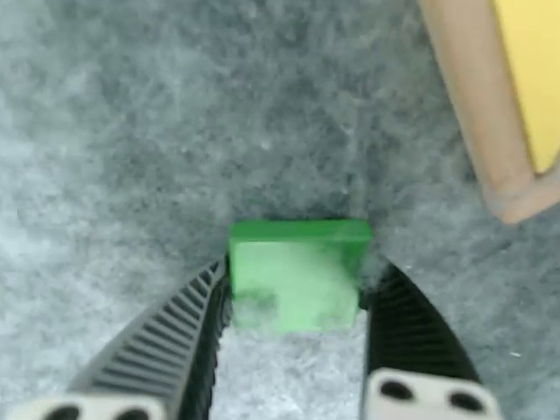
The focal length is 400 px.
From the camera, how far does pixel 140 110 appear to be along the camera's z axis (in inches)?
3.57

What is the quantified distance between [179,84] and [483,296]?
0.351ft

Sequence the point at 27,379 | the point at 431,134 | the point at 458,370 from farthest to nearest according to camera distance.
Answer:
the point at 27,379 > the point at 431,134 > the point at 458,370

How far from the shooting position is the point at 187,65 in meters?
0.087

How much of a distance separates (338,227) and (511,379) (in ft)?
0.326

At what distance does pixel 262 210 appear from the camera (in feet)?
0.345

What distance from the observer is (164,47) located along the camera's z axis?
0.085 m

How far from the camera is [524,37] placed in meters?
0.081

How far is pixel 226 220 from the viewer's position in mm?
106

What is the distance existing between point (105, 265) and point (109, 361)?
3.2 cm

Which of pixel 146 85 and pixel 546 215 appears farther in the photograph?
pixel 546 215

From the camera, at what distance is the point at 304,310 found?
4.41 inches

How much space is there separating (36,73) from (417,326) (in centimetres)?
9.9

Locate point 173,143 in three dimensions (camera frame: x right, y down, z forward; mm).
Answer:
(-25, -16, 95)

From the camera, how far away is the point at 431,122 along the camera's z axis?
9.7cm

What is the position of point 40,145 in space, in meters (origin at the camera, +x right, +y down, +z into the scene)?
(-0.054, -0.015, 0.092)

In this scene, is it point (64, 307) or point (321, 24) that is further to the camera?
point (64, 307)

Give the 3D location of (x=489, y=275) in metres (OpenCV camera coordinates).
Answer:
(0.063, 0.020, 0.122)

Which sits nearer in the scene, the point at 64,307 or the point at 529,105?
the point at 529,105

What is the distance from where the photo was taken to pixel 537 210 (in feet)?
0.333

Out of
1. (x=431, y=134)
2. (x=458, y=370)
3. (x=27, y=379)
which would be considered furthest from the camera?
(x=27, y=379)
